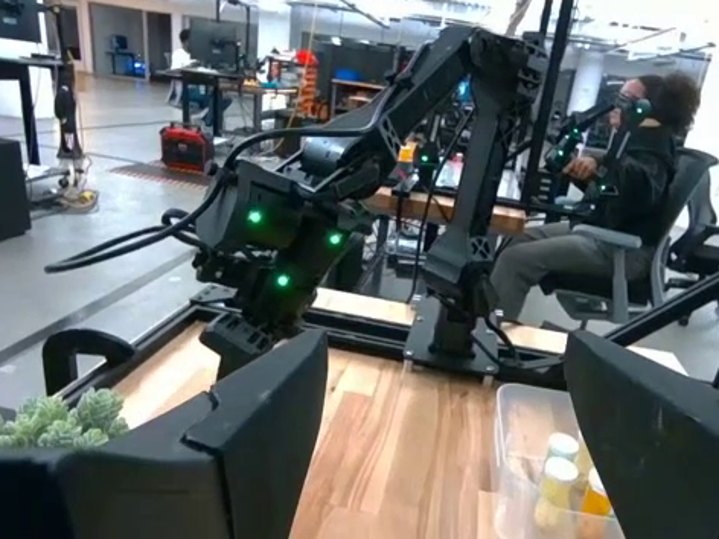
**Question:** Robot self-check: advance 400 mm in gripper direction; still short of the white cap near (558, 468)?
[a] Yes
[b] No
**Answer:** [b] No

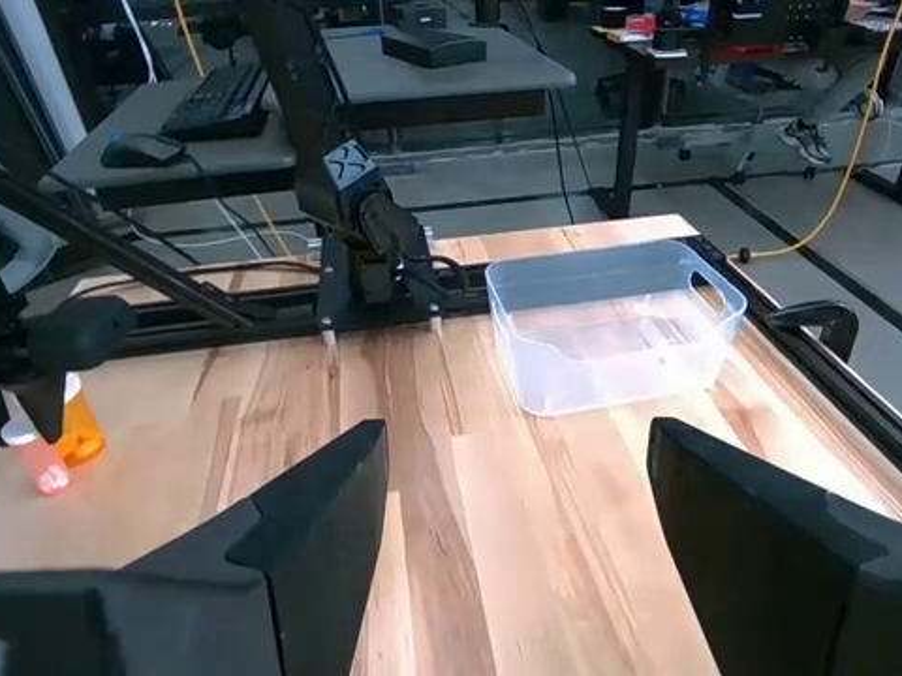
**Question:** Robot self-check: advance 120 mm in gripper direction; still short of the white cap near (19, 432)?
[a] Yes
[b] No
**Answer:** [a] Yes

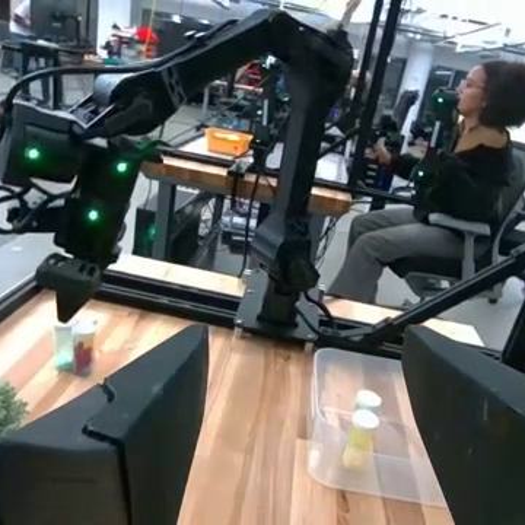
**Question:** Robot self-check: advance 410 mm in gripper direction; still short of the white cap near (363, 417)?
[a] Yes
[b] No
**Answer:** [b] No

